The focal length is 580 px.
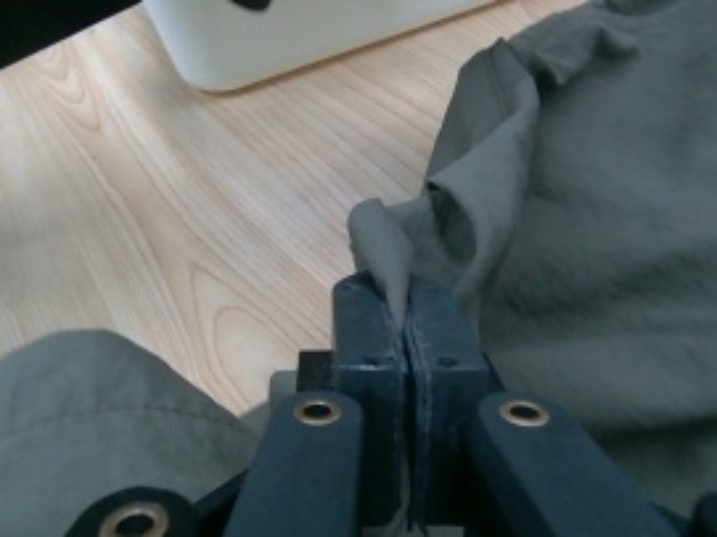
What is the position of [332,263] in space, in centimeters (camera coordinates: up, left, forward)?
(0.2, 1.1, 23.1)

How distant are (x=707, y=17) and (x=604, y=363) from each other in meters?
0.185

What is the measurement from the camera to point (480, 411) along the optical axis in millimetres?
72

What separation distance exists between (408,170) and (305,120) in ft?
0.230

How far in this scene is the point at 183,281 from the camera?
23.8cm

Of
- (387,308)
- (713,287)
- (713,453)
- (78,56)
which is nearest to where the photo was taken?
(387,308)

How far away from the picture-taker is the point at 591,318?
19.1 centimetres

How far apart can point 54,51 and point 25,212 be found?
17.7cm

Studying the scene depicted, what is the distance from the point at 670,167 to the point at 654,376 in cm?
9.3

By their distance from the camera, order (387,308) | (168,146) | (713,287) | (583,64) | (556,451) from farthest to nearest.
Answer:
1. (168,146)
2. (583,64)
3. (713,287)
4. (387,308)
5. (556,451)

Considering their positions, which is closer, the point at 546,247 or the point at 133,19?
the point at 546,247

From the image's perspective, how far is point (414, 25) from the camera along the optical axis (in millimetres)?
323

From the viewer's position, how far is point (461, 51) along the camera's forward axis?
1.018 feet

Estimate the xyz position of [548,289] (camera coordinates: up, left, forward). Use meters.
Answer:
(-0.007, -0.065, 0.199)

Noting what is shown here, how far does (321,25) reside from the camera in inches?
12.10

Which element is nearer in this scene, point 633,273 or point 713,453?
point 713,453

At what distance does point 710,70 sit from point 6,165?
1.164 feet

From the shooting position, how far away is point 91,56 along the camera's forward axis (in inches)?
15.21

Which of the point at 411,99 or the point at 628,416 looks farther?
the point at 411,99

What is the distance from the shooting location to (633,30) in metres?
0.273

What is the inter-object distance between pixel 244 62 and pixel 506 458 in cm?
29.2

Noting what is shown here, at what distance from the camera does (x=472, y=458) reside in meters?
0.070

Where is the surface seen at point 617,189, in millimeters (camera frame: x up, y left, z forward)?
(30, -97, 221)
